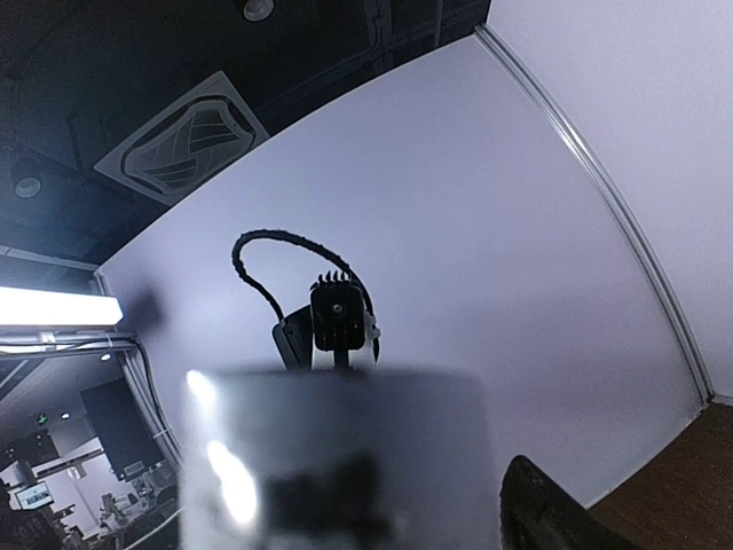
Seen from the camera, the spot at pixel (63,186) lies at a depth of 177cm.
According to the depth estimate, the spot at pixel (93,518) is 245cm from the camera.
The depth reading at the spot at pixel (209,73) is 175cm.
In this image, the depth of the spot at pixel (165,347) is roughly 70cm.
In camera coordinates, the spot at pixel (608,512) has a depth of 50cm.
